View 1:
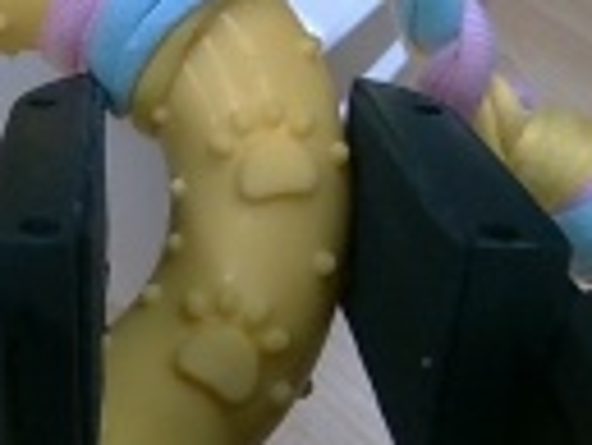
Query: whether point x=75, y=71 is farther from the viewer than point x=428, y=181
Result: yes
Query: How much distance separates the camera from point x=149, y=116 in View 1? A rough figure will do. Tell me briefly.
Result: 10 cm, roughly.
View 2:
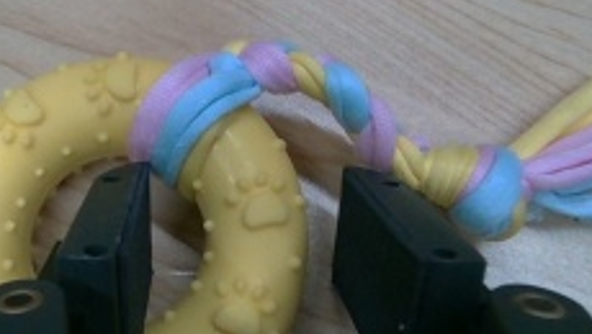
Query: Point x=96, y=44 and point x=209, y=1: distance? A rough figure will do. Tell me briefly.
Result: Roughly 3 cm.
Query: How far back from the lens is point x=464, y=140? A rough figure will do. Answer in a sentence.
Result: That's 12 cm.
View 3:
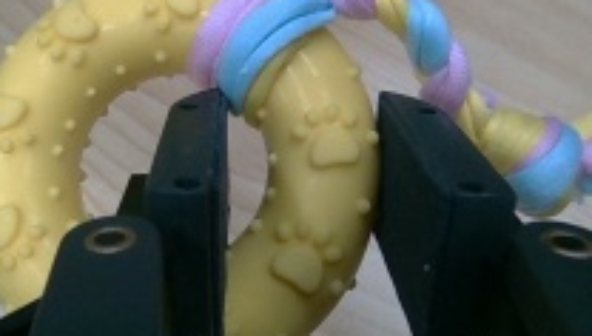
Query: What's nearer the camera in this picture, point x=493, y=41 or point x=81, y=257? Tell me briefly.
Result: Should be point x=81, y=257.
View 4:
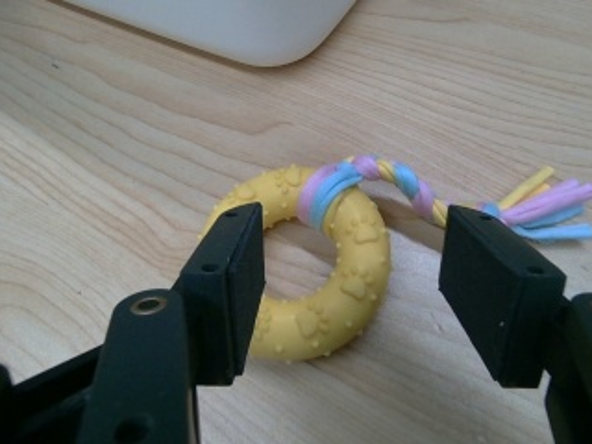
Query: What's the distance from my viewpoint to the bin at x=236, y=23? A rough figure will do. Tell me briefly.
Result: About 17 cm from the camera.
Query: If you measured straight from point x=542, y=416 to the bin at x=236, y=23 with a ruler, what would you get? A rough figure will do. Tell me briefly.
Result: Around 18 cm.
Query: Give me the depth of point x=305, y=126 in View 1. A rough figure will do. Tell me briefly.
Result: Maybe 10 cm.
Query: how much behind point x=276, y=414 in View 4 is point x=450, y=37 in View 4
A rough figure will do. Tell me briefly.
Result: By about 6 cm.
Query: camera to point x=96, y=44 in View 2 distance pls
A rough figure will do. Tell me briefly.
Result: 12 cm from the camera.
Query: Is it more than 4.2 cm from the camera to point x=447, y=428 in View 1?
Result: yes
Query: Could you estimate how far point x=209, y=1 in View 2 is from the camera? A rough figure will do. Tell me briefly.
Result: Roughly 13 cm from the viewpoint.
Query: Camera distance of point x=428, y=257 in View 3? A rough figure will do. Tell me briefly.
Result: About 8 cm.
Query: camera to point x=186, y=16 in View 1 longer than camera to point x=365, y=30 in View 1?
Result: no
